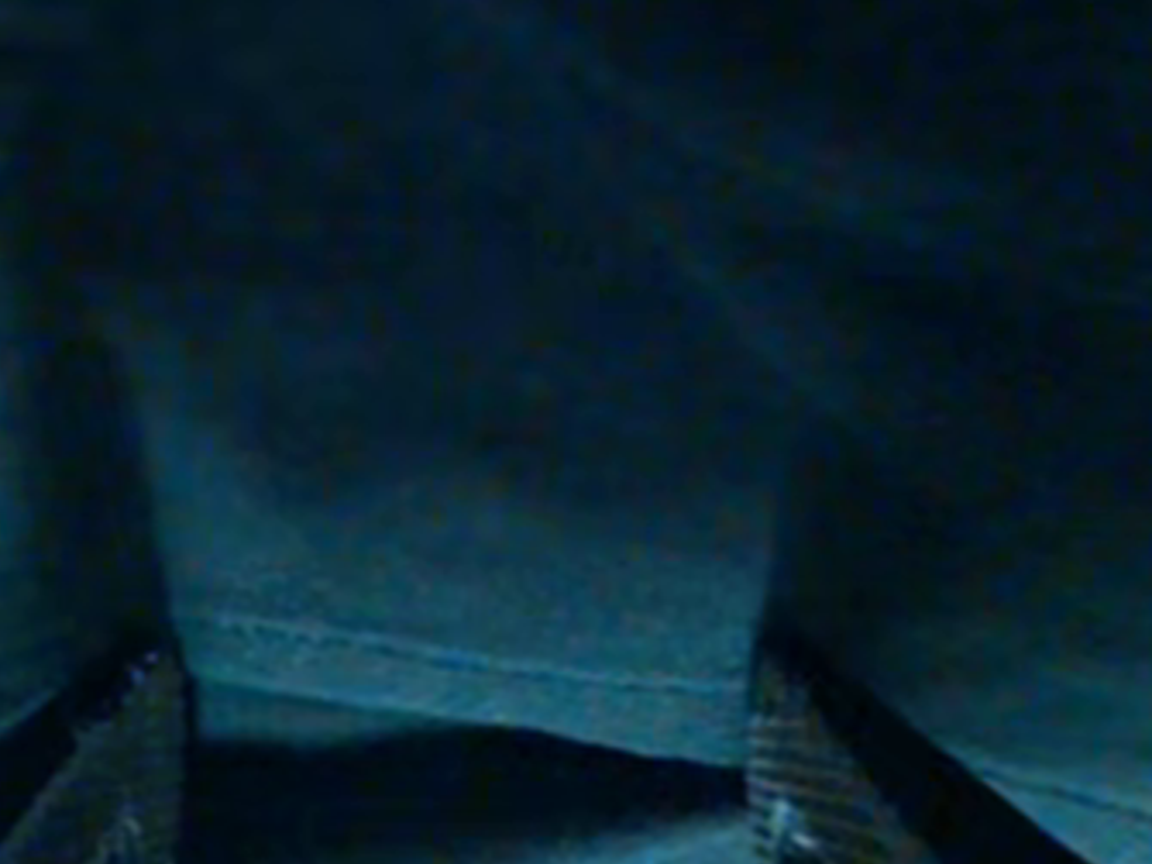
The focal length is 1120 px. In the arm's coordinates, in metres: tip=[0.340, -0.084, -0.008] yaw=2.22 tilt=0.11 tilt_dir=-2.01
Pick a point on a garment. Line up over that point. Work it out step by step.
Garment: pixel (589, 208)
Spot straight below the gripper: (436, 635)
Offset right in the image: about 0.011 m
Offset up in the image: about 0.042 m
Image right, in the arm's axes = (cos(yaw), sin(yaw)) = (cos(2.22), sin(2.22)) = (-0.605, 0.797)
Image up, in the arm's axes = (-sin(yaw), cos(yaw)) = (-0.797, -0.605)
Move = offset right * image right + offset up * image up = 0.011 * (-0.605, 0.797) + 0.042 * (-0.797, -0.605) = (-0.040, -0.017) m
Goal = tip + move = (0.340, -0.084) + (-0.040, -0.017) = (0.300, -0.101) m
Length of the move = sqrt((-0.040)^2 + (-0.017)^2) = 0.043 m
Already lined up (within 0.02 m)? 0.043 >= 0.02, so no
